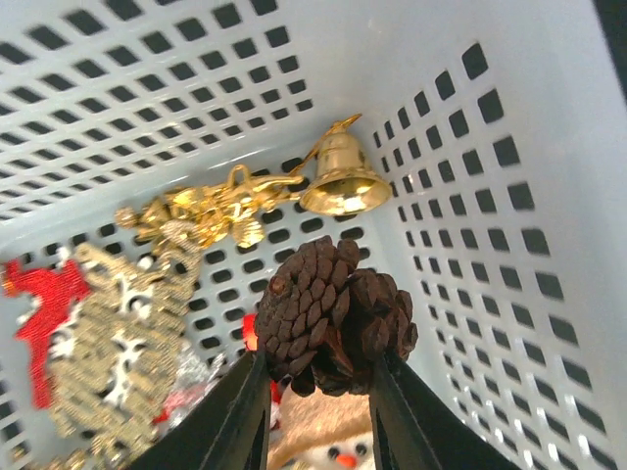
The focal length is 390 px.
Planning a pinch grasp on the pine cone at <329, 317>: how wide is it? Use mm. That'd be about 37mm.
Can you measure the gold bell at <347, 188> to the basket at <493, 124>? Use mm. Around 75mm.
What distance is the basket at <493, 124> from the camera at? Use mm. Around 86mm.
